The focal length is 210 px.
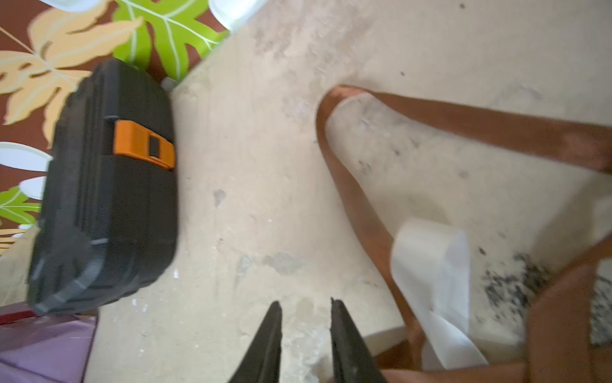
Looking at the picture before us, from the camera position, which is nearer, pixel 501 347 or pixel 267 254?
pixel 501 347

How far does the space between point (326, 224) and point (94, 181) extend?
0.674 ft

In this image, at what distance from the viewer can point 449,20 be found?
0.494 ft

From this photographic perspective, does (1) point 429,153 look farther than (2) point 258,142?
No

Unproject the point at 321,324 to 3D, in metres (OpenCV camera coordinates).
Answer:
(0.012, 0.084, 0.145)

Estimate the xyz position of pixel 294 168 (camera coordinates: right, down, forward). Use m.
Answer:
(-0.009, -0.017, 0.181)

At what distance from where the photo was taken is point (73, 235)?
185mm

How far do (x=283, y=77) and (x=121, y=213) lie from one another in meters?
0.183

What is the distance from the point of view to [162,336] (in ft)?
0.676

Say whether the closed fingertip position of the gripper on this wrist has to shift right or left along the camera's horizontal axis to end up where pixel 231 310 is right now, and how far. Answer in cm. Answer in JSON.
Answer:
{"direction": "left", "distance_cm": 6.1}

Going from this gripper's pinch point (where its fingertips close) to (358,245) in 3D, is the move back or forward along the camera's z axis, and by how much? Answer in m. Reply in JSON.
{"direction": "forward", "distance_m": 0.050}

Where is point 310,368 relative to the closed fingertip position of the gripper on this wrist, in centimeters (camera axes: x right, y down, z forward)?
(0.4, 5.9, 4.6)

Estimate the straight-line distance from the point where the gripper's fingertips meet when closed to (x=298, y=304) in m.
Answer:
0.065

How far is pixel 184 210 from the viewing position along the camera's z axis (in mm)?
230

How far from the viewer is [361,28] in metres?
0.181

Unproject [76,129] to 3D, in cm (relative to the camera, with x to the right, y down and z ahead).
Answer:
(-24.8, -6.2, 23.2)

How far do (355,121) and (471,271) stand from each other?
116 millimetres

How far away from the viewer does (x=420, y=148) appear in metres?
0.141

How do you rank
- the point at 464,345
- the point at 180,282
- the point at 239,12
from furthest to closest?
1. the point at 239,12
2. the point at 180,282
3. the point at 464,345

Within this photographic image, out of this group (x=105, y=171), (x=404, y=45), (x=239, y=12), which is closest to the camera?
(x=404, y=45)

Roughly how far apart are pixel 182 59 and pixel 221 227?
249 mm

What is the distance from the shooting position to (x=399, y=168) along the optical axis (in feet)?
0.473

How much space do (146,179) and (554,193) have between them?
299 millimetres

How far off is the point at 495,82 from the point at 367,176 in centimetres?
9.1

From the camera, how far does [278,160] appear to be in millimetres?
190

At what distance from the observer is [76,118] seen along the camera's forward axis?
239mm

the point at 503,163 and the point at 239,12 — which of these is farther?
the point at 239,12
